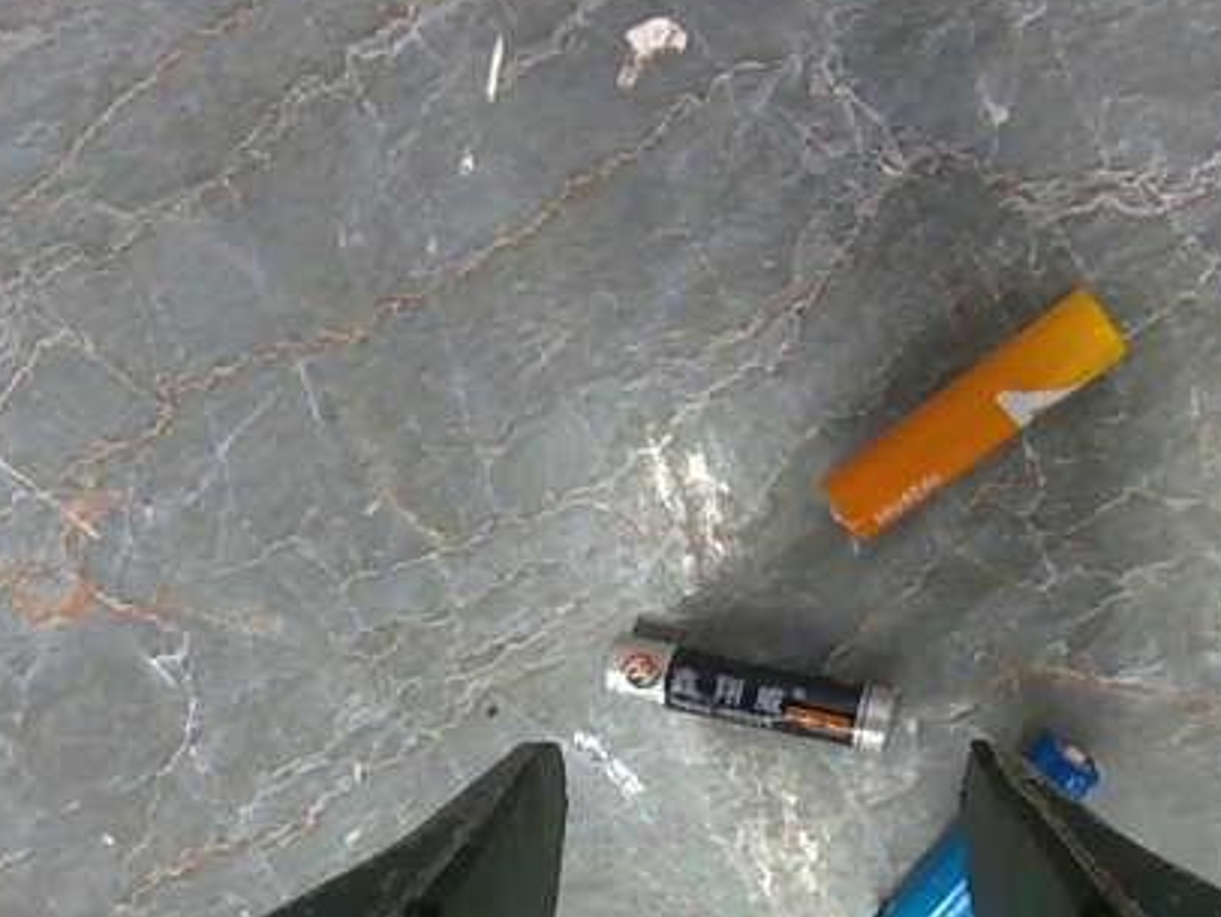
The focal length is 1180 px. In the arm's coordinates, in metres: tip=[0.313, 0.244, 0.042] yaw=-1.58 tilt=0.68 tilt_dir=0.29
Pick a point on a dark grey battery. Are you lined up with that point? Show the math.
Dark grey battery: at (798, 705)
Where the gripper would land if it went straight down: (795, 722)
Error right in the image ≈ 0.000 m
Error up in the image ≈ 0.003 m
Image right, in the arm's axes = (cos(yaw), sin(yaw)) = (cos(-1.58), sin(-1.58)) = (-0.009, -1.000)
Image up, in the arm's axes = (-sin(yaw), cos(yaw)) = (1.000, -0.009)
Move = error right · image right + error up · image up = 0.000 · (-0.009, -1.000) + 0.003 · (1.000, -0.009) = (0.003, 0.000) m
Target = tip + move = (0.313, 0.244) + (0.003, 0.000) = (0.316, 0.244) m
Distance to move = √(0.003² + 0.000²) = 0.003 m
Lined up (within 0.02 m)? 0.003 < 0.02, so yes
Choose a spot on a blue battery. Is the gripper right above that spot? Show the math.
Blue battery: at (924, 915)
Where the gripper would land if it went straight down: (795, 722)
Error right in the image ≈ 0.019 m
Error up in the image ≈ -0.029 m
Image right, in the arm's axes = (cos(yaw), sin(yaw)) = (cos(-1.58), sin(-1.58)) = (-0.009, -1.000)
Image up, in the arm's axes = (-sin(yaw), cos(yaw)) = (1.000, -0.009)
Move = error right · image right + error up · image up = 0.019 · (-0.009, -1.000) + (-0.029) · (1.000, -0.009) = (-0.029, -0.019) m
Target = tip + move = (0.313, 0.244) + (-0.029, -0.019) = (0.284, 0.225) m
Distance to move = √((-0.029)² + (-0.019)²) = 0.035 m
Lined up (within 0.02 m)? 0.035 ≥ 0.02, so no
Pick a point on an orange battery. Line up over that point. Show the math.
Orange battery: at (1072, 344)
Where the gripper would land if it went straight down: (795, 722)
Error right in the image ≈ 0.037 m
Error up in the image ≈ 0.053 m
Image right, in the arm's axes = (cos(yaw), sin(yaw)) = (cos(-1.58), sin(-1.58)) = (-0.009, -1.000)
Image up, in the arm's axes = (-sin(yaw), cos(yaw)) = (1.000, -0.009)
Move = error right · image right + error up · image up = 0.037 · (-0.009, -1.000) + 0.053 · (1.000, -0.009) = (0.053, -0.037) m
Target = tip + move = (0.313, 0.244) + (0.053, -0.037) = (0.366, 0.207) m
Distance to move = √(0.053² + (-0.037)²) = 0.065 m
Already lined up (within 0.02 m)? 0.065 ≥ 0.02, so no
